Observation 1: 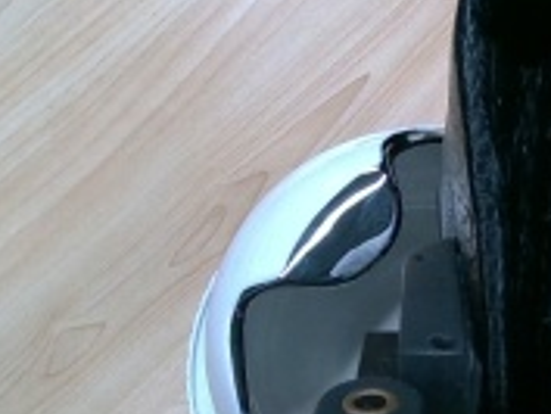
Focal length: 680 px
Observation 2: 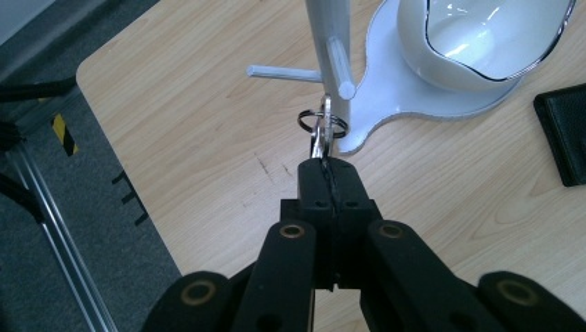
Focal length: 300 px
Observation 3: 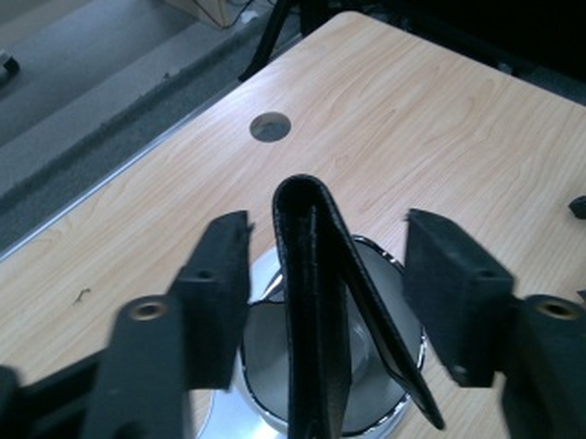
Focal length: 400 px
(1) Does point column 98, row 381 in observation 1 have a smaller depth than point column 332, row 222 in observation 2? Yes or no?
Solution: No.
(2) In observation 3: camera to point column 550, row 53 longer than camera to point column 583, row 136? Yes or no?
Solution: Yes.
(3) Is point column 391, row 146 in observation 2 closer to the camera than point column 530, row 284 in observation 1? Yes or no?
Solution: No.
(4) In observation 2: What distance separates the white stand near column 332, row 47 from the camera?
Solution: 138 millimetres.
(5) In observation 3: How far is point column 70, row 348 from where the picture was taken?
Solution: 343 millimetres.
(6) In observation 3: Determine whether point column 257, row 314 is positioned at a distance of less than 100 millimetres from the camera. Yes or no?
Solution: No.
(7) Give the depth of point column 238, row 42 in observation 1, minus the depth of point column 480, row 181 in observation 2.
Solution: 61 millimetres.
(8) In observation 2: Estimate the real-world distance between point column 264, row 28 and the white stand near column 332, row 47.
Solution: 264 millimetres.
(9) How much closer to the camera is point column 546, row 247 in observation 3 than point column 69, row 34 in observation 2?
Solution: 815 millimetres.
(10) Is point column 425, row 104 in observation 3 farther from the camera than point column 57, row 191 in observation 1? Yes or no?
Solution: Yes.
